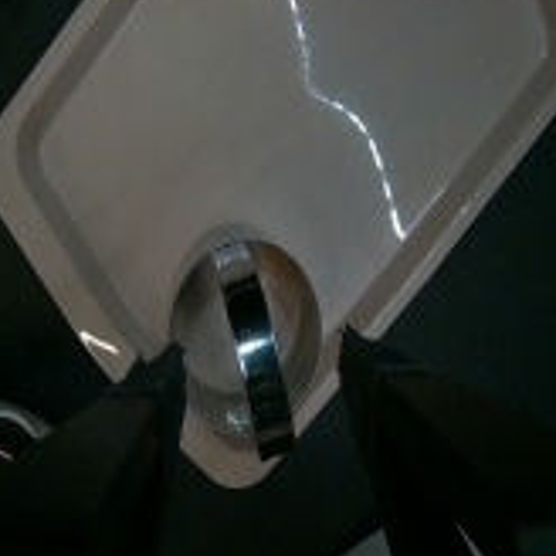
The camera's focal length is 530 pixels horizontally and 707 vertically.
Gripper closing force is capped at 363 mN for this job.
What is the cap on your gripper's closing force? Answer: 363 mN
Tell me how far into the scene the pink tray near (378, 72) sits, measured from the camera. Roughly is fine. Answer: The pink tray near (378, 72) appears at a camera distance of 8 inches.
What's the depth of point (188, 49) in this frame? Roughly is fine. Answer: The camera is separated from point (188, 49) by 8 inches.
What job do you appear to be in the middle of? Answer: I seem to be picking up or placing a shiny metal object at the corner of a tray.
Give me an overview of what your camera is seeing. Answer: A pale, rounded-corner tray sits at an angle on a dark surface, with a bright wavy line of reflected light across it. A shiny, round metal object with a band across it is at the tray's near corner, between two dark gripper fingers. The lighting is dim.
